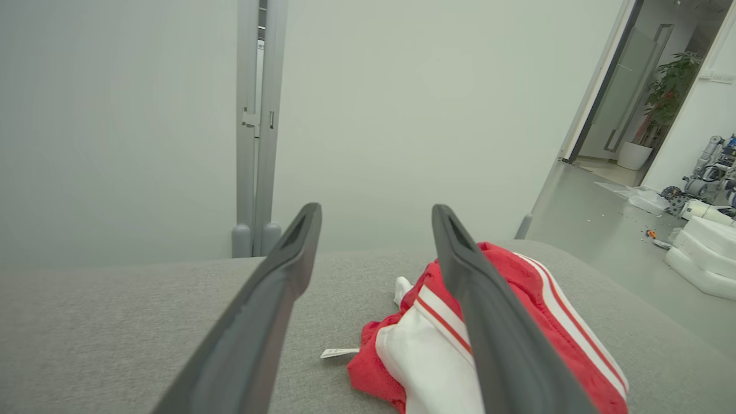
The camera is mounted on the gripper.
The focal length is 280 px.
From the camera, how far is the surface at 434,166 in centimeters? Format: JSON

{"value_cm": 77.8}

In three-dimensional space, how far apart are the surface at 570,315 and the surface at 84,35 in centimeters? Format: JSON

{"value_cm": 68.4}

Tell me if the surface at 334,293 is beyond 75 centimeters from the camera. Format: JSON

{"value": false}

